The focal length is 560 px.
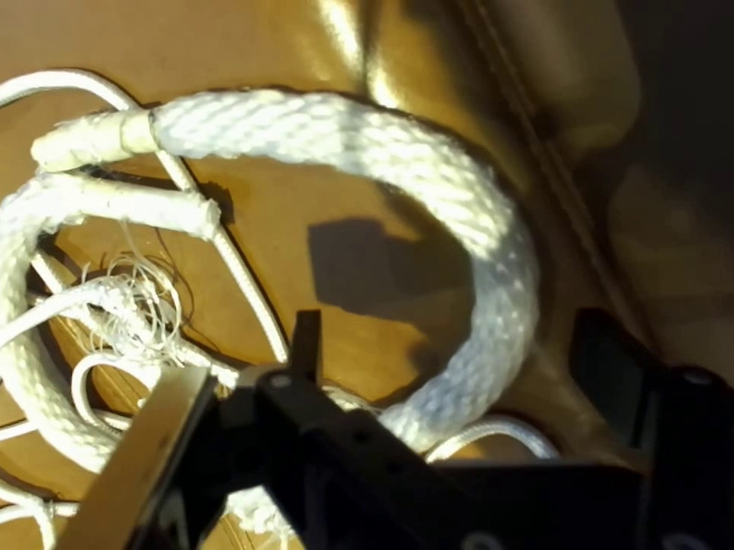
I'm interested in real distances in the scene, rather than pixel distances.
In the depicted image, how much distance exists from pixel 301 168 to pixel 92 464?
17.5 cm

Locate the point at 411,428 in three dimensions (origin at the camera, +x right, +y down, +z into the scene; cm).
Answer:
(1.5, 5.3, 19.3)

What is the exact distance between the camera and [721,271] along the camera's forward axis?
0.165 m

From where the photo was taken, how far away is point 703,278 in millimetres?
167

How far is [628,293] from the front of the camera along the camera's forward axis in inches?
6.89

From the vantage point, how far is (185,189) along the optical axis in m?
0.201

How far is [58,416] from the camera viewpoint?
0.252 meters

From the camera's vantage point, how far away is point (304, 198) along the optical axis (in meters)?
0.192

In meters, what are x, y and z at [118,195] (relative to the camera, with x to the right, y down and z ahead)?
(-0.091, -0.029, 0.203)

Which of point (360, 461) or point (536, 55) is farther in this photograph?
point (536, 55)

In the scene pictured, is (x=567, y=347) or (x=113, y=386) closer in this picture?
(x=567, y=347)

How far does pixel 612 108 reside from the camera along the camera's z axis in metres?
0.157

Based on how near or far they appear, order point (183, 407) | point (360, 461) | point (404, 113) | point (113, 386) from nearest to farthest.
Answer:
point (360, 461) → point (183, 407) → point (404, 113) → point (113, 386)

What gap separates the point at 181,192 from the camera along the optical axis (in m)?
0.201

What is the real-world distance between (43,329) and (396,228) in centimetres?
17.7

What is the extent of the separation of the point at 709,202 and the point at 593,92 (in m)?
0.045

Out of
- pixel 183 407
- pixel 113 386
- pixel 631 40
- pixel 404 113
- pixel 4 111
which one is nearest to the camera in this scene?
pixel 183 407

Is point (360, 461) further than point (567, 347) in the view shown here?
No

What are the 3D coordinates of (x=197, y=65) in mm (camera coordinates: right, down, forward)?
(-56, -69, 183)

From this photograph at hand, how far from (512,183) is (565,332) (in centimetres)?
5.3

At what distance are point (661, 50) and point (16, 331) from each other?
256 millimetres

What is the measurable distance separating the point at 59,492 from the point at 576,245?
0.947 feet

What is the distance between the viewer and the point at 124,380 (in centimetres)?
25.6
